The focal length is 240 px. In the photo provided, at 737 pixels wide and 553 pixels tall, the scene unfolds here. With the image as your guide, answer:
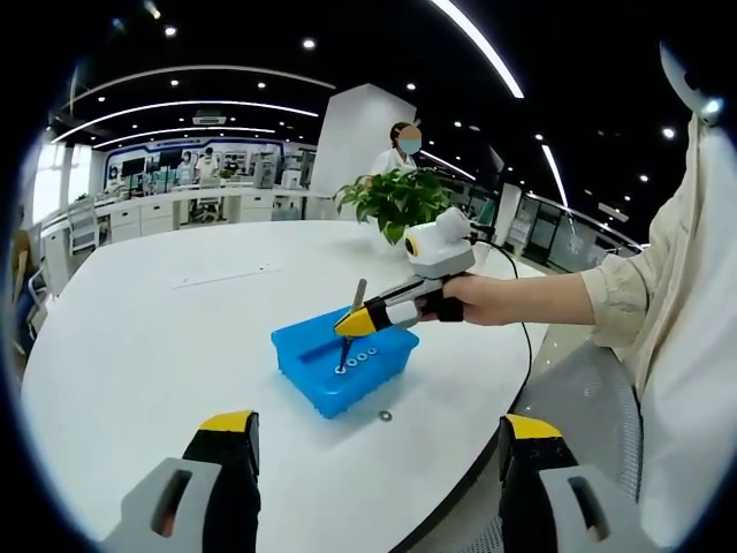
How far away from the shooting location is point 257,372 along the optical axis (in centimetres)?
27.6

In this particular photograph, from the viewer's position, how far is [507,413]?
0.30m

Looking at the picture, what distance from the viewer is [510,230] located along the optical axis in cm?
499.0

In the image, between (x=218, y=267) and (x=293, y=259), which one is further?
(x=293, y=259)

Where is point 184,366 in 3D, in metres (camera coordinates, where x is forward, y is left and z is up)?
(0.237, 0.265, -0.092)

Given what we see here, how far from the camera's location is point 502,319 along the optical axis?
26.0 centimetres

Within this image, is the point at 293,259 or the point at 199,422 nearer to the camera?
the point at 199,422

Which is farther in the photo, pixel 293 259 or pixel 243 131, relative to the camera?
pixel 243 131

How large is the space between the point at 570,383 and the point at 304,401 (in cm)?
36.3

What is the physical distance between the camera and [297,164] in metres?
4.63

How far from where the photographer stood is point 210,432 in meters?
0.07

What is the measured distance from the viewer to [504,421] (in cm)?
9.4

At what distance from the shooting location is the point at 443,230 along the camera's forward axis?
25.5 centimetres

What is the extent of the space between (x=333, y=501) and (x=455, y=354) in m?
0.32

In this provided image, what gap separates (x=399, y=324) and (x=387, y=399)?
104mm

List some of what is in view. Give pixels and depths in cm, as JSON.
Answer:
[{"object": "container", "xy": [344, 398], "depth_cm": 24.4}, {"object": "potted plant", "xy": [399, 201], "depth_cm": 67.6}, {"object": "lone washer", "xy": [384, 415], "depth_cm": 26.6}, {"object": "washers", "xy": [351, 362], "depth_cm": 33.6}, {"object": "tweezers", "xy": [359, 290], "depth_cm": 28.4}]

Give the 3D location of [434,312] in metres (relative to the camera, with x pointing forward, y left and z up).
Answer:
(0.289, -0.064, -0.018)

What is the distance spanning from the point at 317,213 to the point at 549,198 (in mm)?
4691
